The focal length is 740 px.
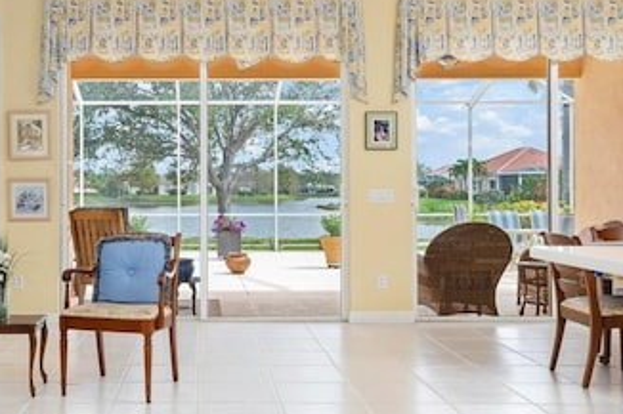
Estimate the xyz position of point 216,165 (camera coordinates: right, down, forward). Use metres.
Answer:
(-0.90, -0.40, 6.94)

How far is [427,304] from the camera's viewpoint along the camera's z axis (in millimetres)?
6969

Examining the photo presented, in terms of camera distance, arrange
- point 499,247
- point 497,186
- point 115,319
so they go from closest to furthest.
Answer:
point 115,319 < point 499,247 < point 497,186

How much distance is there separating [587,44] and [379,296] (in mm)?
2862

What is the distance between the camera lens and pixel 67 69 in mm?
6323

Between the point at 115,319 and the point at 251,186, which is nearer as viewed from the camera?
the point at 115,319

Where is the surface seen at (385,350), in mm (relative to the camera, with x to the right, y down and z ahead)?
(524, 1060, 5717)

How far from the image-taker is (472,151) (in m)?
7.60

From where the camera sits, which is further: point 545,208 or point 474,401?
point 545,208

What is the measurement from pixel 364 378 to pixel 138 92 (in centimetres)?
376

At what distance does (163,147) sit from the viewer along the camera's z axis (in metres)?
7.07

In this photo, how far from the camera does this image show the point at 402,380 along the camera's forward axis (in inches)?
190

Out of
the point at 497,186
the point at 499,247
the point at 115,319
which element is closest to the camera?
the point at 115,319

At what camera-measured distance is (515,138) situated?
302 inches

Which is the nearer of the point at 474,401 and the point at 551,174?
the point at 474,401

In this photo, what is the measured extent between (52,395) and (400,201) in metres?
3.66

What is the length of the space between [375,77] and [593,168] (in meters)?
3.56

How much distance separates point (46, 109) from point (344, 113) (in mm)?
2644

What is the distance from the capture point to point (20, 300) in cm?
623

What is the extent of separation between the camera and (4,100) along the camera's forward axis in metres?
6.16

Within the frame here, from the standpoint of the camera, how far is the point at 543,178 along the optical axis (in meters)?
7.54

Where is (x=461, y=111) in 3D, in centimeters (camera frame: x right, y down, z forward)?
(144, -94, 756)

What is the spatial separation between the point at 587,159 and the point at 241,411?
6.40 meters
